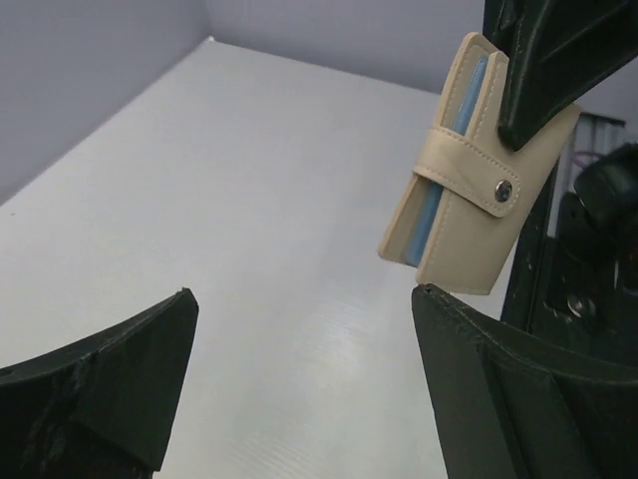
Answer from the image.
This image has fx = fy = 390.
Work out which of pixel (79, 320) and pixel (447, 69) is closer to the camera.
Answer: Pixel (79, 320).
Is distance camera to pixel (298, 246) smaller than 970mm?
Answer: Yes.
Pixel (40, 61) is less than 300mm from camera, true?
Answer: No.
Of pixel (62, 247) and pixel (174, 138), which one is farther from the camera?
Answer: Pixel (174, 138).
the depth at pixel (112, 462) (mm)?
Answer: 88mm.
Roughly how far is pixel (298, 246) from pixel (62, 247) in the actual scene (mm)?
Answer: 327mm.
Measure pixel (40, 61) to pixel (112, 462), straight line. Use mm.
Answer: 683mm.
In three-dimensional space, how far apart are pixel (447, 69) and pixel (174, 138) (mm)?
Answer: 497mm.
